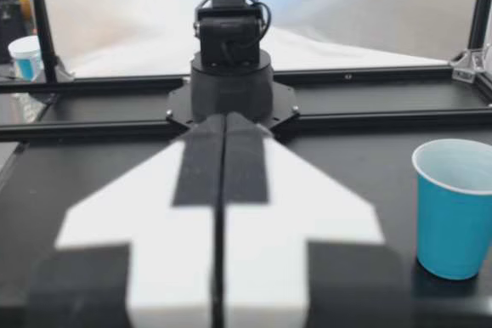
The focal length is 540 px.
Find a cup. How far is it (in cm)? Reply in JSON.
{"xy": [457, 210], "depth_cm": 49.7}
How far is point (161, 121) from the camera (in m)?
0.82
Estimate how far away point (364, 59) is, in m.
1.01
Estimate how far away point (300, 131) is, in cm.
82.3
